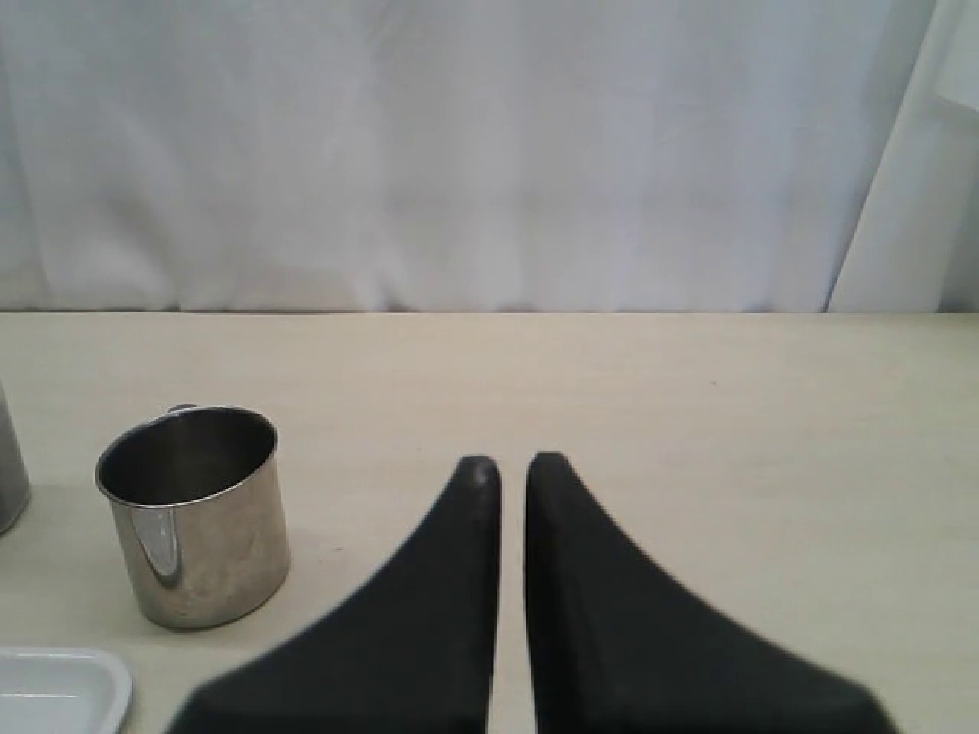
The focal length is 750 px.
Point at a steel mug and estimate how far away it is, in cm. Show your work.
Pixel: (188, 480)
Edge pixels: (171, 412), (240, 615)
Span in pixels = sqrt((240 - 171)^2 + (615 - 412)^2) = 214 px
Real span ≈ 11.1 cm
Distance from the camera = focal length * real span / span in pixels = 750 * 11.1 / 214 = 38.9 cm
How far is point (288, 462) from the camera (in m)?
0.507
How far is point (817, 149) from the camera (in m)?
0.656
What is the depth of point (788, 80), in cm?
62.8
